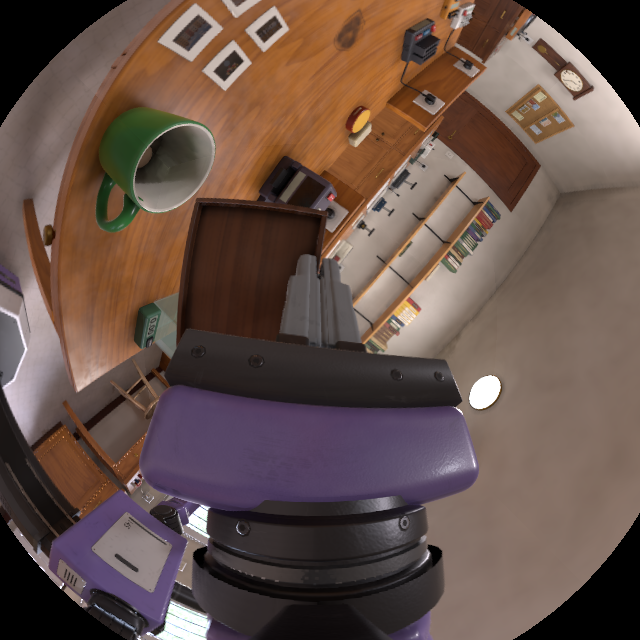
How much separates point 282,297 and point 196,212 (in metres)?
0.092

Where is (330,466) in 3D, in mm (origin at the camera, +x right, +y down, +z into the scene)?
(2, 32, 43)

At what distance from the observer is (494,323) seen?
1873mm

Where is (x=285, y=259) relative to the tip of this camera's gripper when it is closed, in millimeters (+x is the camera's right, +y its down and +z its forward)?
(-22, -12, 5)

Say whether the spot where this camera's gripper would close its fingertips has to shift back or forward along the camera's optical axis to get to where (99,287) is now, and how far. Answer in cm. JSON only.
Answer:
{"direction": "forward", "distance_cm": 4.4}

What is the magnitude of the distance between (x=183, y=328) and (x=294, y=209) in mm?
120

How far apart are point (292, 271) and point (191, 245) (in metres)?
0.079

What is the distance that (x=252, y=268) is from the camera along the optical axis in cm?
15.4

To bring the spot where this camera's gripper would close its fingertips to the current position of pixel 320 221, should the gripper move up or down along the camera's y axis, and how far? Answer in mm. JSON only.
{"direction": "up", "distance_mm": 41}

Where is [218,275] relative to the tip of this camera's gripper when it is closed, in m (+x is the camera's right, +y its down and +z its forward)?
(-0.071, -0.002, 0.001)

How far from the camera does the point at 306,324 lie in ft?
0.296

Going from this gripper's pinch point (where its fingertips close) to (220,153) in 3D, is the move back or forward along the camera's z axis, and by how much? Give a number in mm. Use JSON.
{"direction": "forward", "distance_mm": 87}

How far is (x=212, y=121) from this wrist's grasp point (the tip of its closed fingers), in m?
0.250

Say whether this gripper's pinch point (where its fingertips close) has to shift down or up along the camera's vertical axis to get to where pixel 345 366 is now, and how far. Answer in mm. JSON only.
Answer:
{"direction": "down", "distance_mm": 45}

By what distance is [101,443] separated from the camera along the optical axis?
1.103 metres

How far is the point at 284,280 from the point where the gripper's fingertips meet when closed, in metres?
0.024

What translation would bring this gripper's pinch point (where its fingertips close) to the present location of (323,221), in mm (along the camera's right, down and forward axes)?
(5, -38, -3)

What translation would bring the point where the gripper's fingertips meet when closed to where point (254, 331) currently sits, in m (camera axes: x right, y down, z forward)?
(-0.045, 0.039, 0.010)

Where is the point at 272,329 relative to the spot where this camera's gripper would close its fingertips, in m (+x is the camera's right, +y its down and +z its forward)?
(-0.032, 0.038, 0.012)

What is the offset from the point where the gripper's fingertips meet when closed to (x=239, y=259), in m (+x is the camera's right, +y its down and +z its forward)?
(-0.055, -0.013, 0.001)
